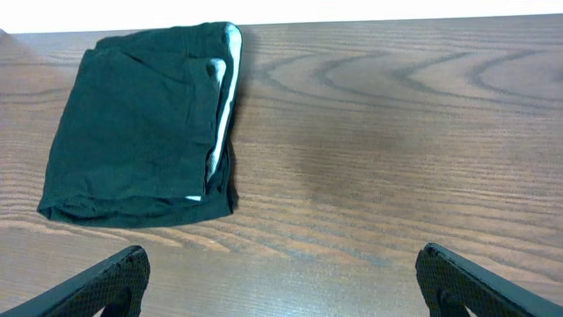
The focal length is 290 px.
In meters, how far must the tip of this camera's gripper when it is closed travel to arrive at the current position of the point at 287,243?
0.246

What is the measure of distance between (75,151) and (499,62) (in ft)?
1.846

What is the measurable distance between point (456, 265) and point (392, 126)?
0.311m

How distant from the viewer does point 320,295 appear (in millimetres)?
308

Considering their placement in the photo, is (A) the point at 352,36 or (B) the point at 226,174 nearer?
(B) the point at 226,174

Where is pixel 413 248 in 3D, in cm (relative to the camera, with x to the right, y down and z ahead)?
(14.1, 9.8, 31.1)

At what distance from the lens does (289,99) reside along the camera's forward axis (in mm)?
401

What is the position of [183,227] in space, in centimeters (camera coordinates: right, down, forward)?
(-12.6, 8.6, 35.7)

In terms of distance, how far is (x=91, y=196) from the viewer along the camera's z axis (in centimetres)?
34.3

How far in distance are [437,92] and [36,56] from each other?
0.671 metres

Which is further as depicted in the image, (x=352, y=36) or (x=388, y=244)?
(x=352, y=36)

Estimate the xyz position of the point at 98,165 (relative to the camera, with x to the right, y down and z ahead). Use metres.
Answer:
(-0.227, 0.008, 0.348)

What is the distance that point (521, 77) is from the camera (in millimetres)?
363

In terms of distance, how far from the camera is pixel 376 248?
31.7 centimetres

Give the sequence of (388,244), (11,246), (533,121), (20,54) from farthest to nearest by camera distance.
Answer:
(20,54)
(11,246)
(533,121)
(388,244)

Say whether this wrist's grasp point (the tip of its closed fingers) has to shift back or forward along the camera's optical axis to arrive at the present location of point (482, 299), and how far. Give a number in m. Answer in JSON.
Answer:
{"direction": "back", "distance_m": 0.029}

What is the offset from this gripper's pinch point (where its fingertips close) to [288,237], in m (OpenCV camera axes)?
(0.007, 0.058, 0.240)

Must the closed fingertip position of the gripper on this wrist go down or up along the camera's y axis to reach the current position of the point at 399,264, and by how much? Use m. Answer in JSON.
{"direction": "down", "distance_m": 0.080}

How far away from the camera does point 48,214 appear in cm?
37.1

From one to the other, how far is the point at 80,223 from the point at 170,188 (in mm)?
144

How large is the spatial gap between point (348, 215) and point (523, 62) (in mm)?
307

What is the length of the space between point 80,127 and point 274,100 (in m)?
0.259

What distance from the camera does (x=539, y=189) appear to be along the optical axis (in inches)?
12.35

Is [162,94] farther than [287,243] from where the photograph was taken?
Yes

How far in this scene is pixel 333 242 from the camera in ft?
1.069

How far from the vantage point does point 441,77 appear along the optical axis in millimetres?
379

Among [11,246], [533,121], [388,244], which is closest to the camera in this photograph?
[388,244]
